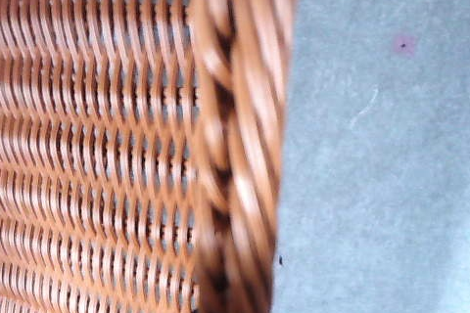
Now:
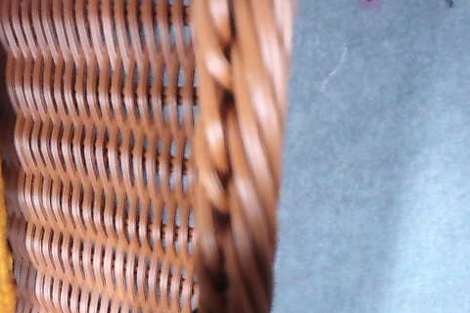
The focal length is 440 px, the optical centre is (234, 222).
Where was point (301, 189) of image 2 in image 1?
[322, 219]
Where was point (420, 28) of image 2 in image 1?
[451, 76]
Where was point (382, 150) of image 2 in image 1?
[405, 189]
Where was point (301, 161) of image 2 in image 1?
[325, 193]
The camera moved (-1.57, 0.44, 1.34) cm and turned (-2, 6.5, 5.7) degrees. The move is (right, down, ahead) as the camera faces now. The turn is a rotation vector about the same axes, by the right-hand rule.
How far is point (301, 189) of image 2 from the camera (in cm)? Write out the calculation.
Match in image 1: (322, 219)
Lens distortion: small
Corrected for the turn = (322, 219) rotated by (2, -6.5, -5.7) degrees = (270, 198)
Parallax in x = 270 − 301 = -31 px
Pixels from centre = 270 − 234 = 36 px
Depth = (focal length × move right − pixels from centre × move ahead) ÷ parallax = (440 × (-1.57) − 36 × 1.34) ÷ (-31) = (-690.8 − 48.24) ÷ (-31) = -739.04 ÷ (-31) = 23.8 cm
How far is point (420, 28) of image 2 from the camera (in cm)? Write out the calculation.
Match in image 1: (451, 76)
Lens distortion: small
Corrected for the turn = (451, 76) rotated by (2, -6.5, -5.7) degrees = (379, 48)
Parallax in x = 379 − 420 = -41 px
Pixels from centre = 379 − 234 = 145 px
Depth = (focal length × move right − pixels from centre × move ahead) ÷ parallax = (440 × (-1.57) − 145 × 1.34) ÷ (-41) = (-690.8 − 194.3) ÷ (-41) = -885.1 ÷ (-41) = 21.6 cm
